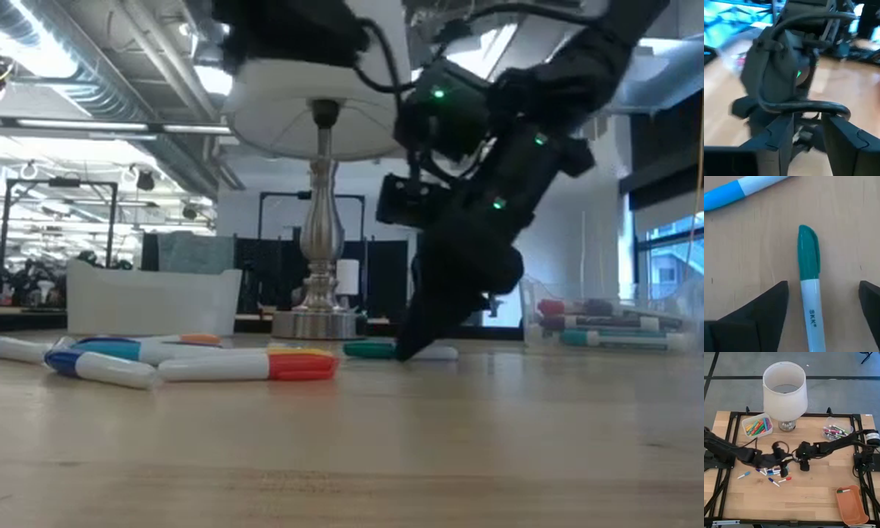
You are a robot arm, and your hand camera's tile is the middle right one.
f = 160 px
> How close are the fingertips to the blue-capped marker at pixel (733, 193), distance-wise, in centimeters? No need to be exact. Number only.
9
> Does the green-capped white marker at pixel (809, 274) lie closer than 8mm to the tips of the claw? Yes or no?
no
